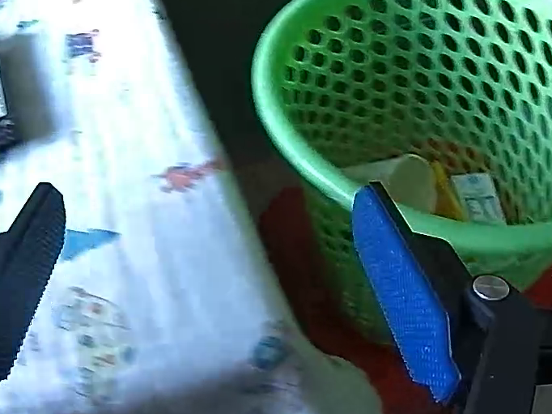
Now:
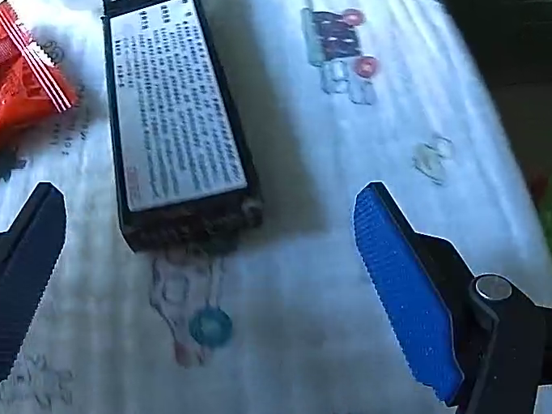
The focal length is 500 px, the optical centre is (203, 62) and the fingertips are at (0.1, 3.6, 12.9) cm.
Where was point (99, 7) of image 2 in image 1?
out of view
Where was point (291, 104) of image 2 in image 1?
[47, 84]
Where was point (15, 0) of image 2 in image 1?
out of view
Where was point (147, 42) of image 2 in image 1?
out of view
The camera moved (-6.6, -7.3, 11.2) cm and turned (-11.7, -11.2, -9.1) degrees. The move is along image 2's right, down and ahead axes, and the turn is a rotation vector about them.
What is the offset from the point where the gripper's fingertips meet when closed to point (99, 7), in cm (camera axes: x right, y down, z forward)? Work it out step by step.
In image 1: out of view, so can't triangulate
Depth: about 24.3 cm
Right of the camera = (x - centre x) * depth / focal length = (99 - 203) * 24.3 / 500 = -5.1 cm
Down from the camera = (y - centre y) * depth / focal length = (7 - 62) * 24.3 / 500 = -2.7 cm
From the fingertips = (right, down, depth) - fingertips = (-5.1, -2.7, 24.3) - (0.1, 3.6, 12.9) = (-5.2, -6.3, 11.4) cm
Between the fingers? no
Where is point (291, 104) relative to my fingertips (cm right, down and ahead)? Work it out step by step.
In image 1: (47, 84)
Lens distortion: small
Corrected for the turn = (47, 84) rotated by (11.7, 11.2, 9.1) degrees = (154, -34)
Shift in y = -34 - 104 = -138 px
Pixels from centre = -34 - 62 = -96 px
Depth = (focal length * move down - pixels from centre * move ahead) / shift = (500 * (-7.3) - (-96) * 11.2) / (-138) = (-3650 - (-1075.2)) / (-138) = -2574.8 / (-138) = 18.7 cm
Right of the camera = (x - centre x) * depth / focal length = (291 - 203) * 18.7 / 500 = 3.3 cm
Down from the camera = (y - centre y) * depth / focal length = (104 - 62) * 18.7 / 500 = 1.6 cm
From the fingertips = (right, down, depth) - fingertips = (3.3, 1.6, 18.7) - (0.1, 3.6, 12.9) = (3.2, -2.0, 5.8) cm
Between the fingers? no
